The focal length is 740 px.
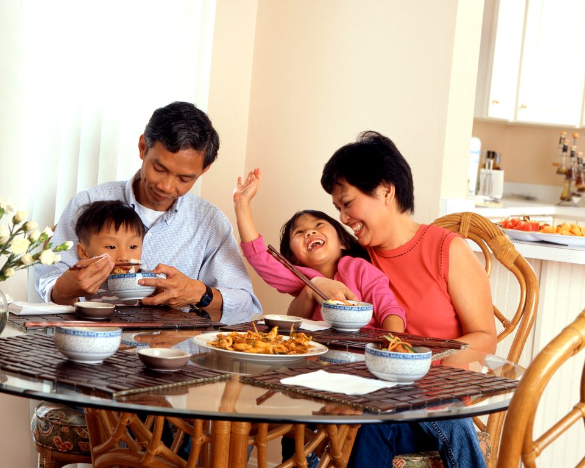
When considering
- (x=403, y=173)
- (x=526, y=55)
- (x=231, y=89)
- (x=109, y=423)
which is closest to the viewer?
(x=109, y=423)

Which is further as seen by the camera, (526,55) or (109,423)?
(526,55)

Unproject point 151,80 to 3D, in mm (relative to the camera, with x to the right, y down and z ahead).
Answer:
(-481, -522, 2531)

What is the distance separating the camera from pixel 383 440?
1.63m

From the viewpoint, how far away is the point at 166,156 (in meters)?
2.12

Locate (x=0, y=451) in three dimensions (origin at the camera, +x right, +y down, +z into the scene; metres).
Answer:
(-0.90, 0.67, 2.28)

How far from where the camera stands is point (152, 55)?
2516 millimetres

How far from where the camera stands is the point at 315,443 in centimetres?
164

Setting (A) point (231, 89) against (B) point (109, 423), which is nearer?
(B) point (109, 423)

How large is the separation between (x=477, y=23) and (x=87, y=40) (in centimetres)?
133

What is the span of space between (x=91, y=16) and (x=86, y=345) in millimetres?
1449

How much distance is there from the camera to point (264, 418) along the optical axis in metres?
1.02

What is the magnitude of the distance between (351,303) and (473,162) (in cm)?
320

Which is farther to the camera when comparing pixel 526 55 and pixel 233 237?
pixel 526 55

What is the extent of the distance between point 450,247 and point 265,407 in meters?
1.12

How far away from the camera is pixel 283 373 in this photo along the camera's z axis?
126 cm

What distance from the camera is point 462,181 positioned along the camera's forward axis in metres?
2.67

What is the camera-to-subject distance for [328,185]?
7.12 feet

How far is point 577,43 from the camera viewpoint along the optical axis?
4723mm

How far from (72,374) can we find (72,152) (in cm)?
135

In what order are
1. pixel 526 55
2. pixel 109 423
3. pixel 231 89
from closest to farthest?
pixel 109 423, pixel 231 89, pixel 526 55

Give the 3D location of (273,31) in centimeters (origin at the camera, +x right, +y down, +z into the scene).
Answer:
(-7, -80, 295)

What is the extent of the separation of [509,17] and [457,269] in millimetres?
2866
